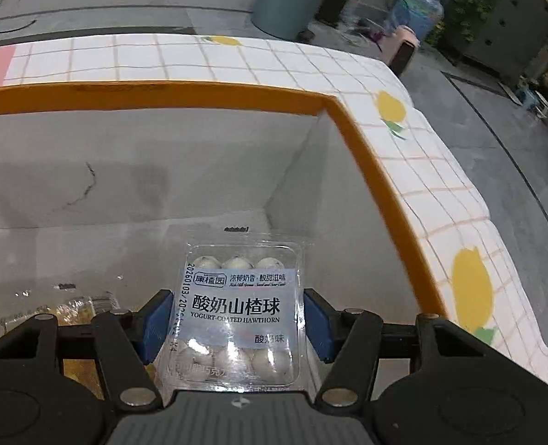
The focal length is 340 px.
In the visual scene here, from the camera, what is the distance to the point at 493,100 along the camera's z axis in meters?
2.06

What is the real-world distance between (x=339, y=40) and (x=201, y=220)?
1.56 meters

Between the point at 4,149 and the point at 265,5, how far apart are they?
1354 millimetres

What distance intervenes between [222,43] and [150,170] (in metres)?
0.27

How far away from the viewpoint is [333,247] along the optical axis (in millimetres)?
185

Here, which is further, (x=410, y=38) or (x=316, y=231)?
(x=410, y=38)

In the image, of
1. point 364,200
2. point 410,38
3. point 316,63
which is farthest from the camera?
point 410,38

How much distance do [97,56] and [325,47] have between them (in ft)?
4.28

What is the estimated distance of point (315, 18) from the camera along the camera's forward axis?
1.51 metres

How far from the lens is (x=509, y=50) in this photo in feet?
6.69

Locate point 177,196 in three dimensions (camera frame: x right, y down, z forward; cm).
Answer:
(-5.9, -1.6, 20.3)

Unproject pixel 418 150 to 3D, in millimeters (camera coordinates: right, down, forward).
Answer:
(179, -87, 390)

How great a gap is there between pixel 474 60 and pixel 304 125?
8.838 feet

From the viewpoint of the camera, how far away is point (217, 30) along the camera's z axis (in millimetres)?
1161

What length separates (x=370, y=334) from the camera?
9.0cm

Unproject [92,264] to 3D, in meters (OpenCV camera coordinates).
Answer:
(-0.109, 0.026, 0.187)

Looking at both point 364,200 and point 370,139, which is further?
point 370,139

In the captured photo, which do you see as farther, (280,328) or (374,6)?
(374,6)

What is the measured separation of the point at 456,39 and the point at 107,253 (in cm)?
261.1

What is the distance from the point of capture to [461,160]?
1281 millimetres

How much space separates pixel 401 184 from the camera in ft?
1.10

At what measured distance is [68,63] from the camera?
27.0 cm

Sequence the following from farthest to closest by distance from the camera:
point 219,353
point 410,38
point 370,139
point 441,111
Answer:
1. point 441,111
2. point 410,38
3. point 370,139
4. point 219,353
